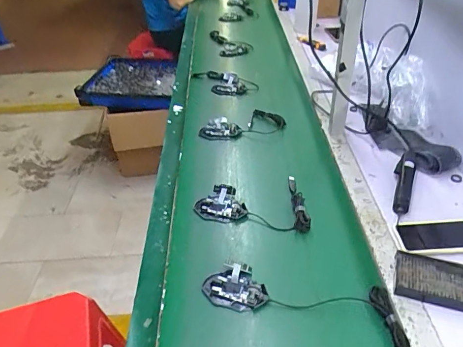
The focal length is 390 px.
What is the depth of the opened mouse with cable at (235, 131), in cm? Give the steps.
Edges: (198, 133), (285, 119)
Physical size ≈ 25.4 cm
Apparent size = √((285 − 198)² + (133 − 119)²) = 88 px
Depth = focal length × physical size ÷ apparent size = 390 × 25.4 ÷ 88 = 112.6 cm
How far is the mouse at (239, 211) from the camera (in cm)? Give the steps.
Edges: (193, 208), (310, 218)
Physical size ≈ 26.1 cm
Apparent size = √((310 − 193)² + (218 − 208)²) = 117 px
Depth = focal length × physical size ÷ apparent size = 390 × 26.1 ÷ 117 = 87.0 cm
